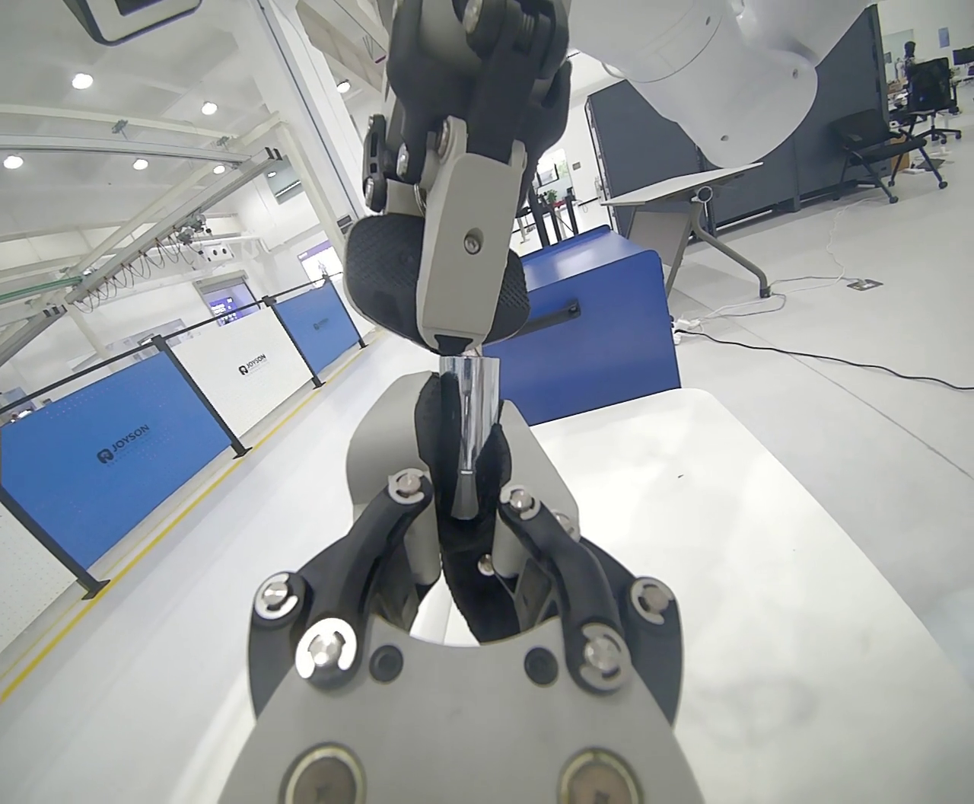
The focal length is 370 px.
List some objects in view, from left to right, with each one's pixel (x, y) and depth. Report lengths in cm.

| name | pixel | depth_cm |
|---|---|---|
| blue barrier panel | [89, 465] | 229.2 |
| white barrier panel | [246, 367] | 361.6 |
| blue barrier panel | [317, 320] | 478.4 |
| blue box | [598, 330] | 62.5 |
| dark gray partition | [636, 148] | 329.6 |
| white folding table | [666, 212] | 226.7 |
| white folding table | [808, 679] | 22.1 |

